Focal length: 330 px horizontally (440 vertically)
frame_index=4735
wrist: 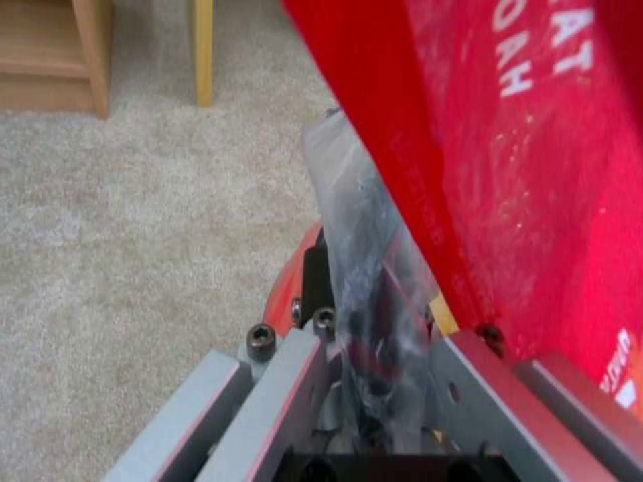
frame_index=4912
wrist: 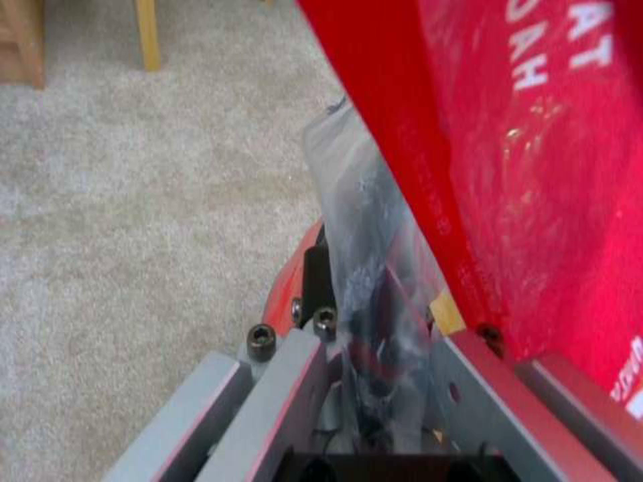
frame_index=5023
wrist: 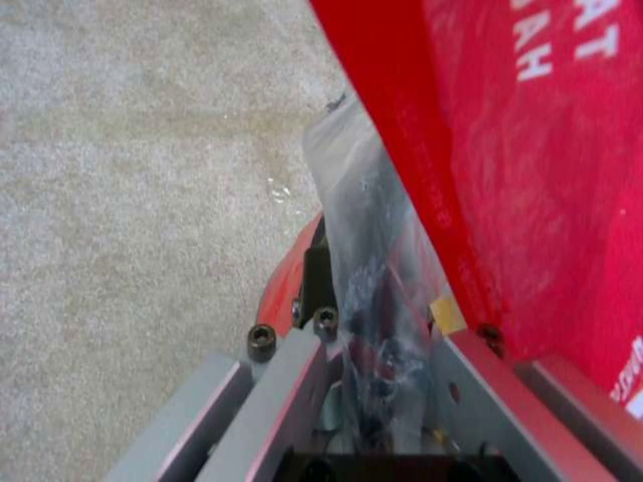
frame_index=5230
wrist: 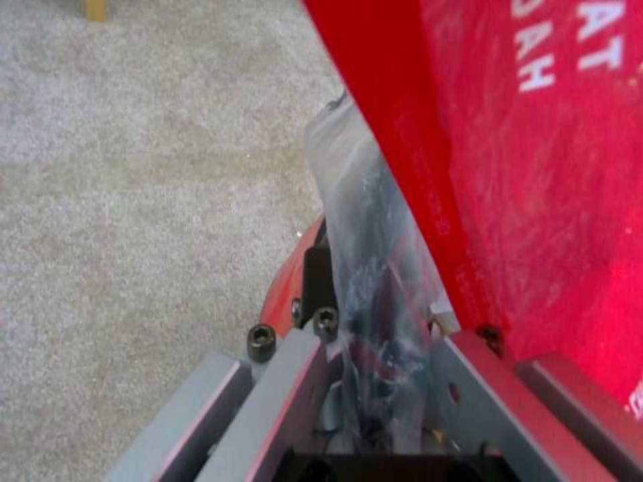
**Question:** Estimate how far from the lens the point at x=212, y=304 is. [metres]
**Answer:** Approx. 0.403 meters.

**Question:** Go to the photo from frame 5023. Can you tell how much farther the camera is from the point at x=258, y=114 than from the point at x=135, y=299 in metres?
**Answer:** Approx. 0.203 meters.

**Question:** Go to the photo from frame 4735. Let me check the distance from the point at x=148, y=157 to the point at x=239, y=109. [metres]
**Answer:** Approx. 0.196 meters.

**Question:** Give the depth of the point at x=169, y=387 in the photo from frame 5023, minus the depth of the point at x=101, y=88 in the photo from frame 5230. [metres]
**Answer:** -0.126 meters.

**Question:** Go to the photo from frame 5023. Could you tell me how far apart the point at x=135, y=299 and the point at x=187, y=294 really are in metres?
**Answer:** Approx. 0.056 meters.

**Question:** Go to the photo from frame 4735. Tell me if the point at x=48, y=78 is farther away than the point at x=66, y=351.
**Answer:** Yes.

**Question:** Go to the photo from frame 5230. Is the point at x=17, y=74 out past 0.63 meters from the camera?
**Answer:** No.

